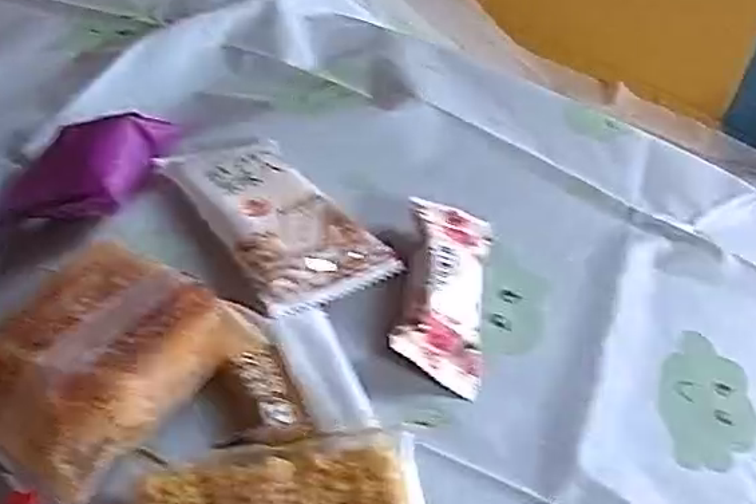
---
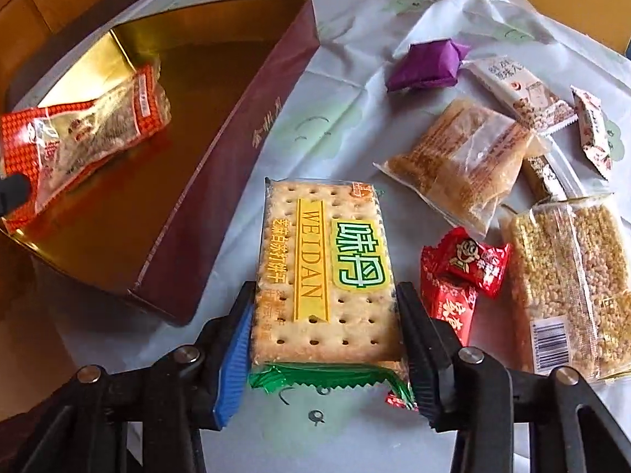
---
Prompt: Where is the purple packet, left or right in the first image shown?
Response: left

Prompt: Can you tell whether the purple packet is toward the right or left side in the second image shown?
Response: right

